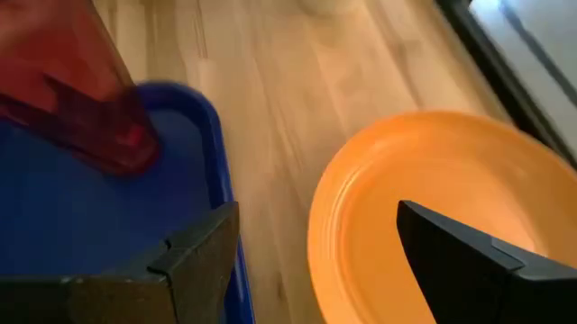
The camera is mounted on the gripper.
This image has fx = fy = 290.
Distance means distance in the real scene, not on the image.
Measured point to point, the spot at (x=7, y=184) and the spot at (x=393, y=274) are 0.348 metres apart.
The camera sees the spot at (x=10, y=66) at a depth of 0.139 metres.
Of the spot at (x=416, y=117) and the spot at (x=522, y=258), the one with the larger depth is the spot at (x=416, y=117).
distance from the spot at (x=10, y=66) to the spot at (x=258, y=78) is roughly 0.217 metres
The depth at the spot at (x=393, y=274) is 0.245 metres.
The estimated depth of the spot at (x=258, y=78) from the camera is 0.327 metres.
